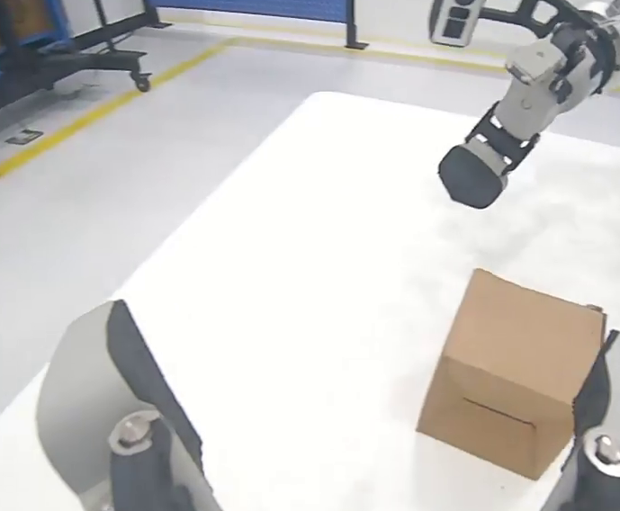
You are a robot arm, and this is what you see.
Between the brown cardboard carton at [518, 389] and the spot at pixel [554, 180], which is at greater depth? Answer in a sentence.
I think the spot at pixel [554, 180].
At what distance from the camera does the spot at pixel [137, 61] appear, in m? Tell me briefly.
About 2.468 m from the camera.
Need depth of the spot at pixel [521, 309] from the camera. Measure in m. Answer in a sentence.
It's roughly 0.235 m from the lens.
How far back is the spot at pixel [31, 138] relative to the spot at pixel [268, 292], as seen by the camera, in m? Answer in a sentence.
It's 1.736 m deeper.
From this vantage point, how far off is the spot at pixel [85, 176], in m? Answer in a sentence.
The camera is 1.817 m from the spot at pixel [85, 176].
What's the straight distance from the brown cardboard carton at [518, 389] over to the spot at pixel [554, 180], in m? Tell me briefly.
Roughly 0.402 m.
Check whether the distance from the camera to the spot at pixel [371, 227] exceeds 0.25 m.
yes
